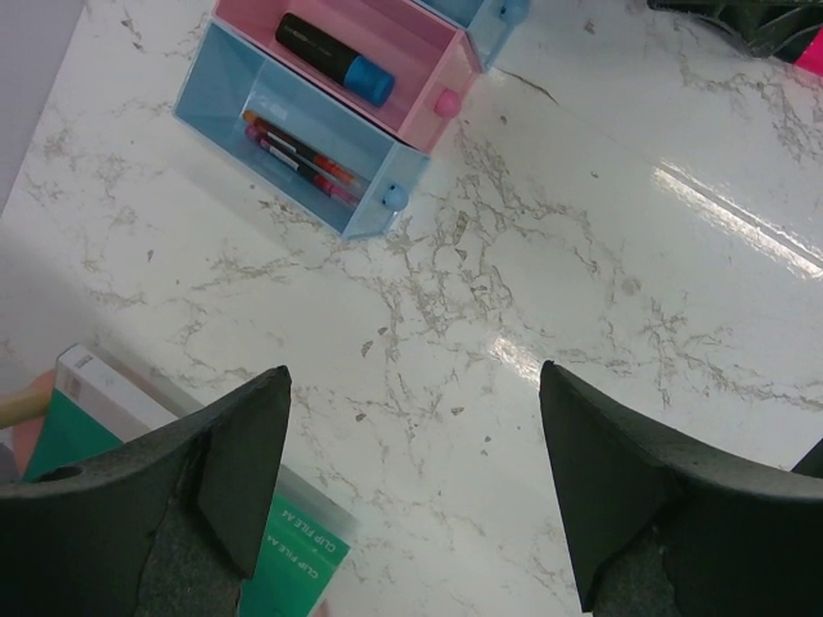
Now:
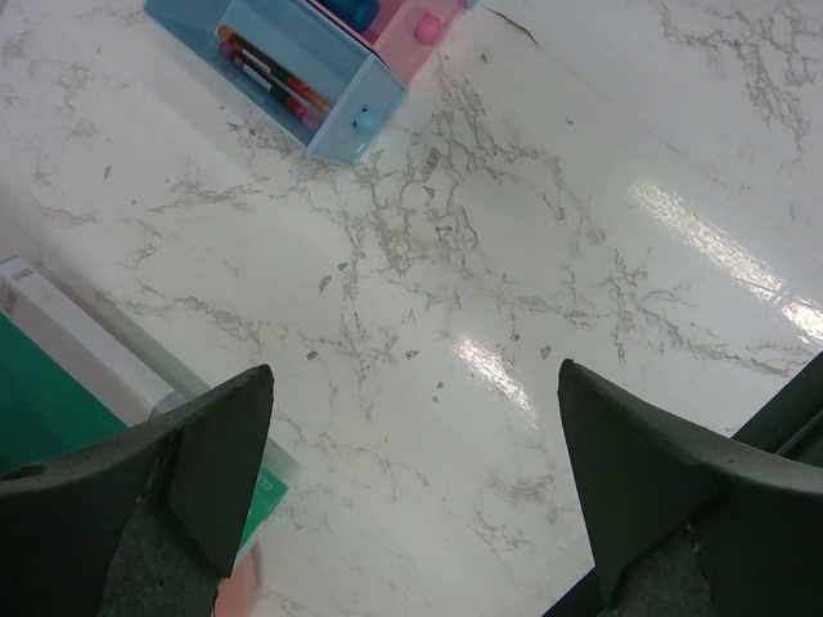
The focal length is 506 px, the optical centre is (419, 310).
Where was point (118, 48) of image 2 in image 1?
[150, 138]
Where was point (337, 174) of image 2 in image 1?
[369, 242]
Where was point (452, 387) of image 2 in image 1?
[499, 440]
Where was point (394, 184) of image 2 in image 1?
[425, 248]
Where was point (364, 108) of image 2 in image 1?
[392, 186]
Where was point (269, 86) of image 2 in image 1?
[296, 165]
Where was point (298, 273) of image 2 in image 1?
[340, 339]
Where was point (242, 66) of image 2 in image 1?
[268, 147]
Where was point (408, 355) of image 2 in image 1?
[454, 412]
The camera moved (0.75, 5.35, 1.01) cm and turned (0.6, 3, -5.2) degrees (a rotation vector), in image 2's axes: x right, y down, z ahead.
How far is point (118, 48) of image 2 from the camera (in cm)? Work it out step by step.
Same point in image 1: (150, 138)
Lens distortion: small
With the camera's turn undone = (150, 138) rotated by (-0.6, -3, 5.2) degrees = (133, 114)
Shift in y = 114 - 48 = 66 px
Pixels from centre = 114 - 310 = -196 px
Depth = (focal length * move down - pixels from centre * move ahead) / shift = (506 * 5.35 - (-196) * 1.01) / 66 = (2707.1 - (-197.96)) / 66 = 2905.06 / 66 = 44.0 cm
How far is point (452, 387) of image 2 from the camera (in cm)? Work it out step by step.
Same point in image 1: (499, 440)
Lens distortion: small
With the camera's turn undone = (499, 440) rotated by (-0.6, -3, 5.2) degrees = (460, 450)
Shift in y = 450 - 387 = 63 px
Pixels from centre = 450 - 310 = 140 px
Depth = (focal length * move down - pixels from centre * move ahead) / shift = (506 * 5.35 - 140 * 1.01) / 63 = (2707.1 - 141.4) / 63 = 2565.7 / 63 = 40.7 cm
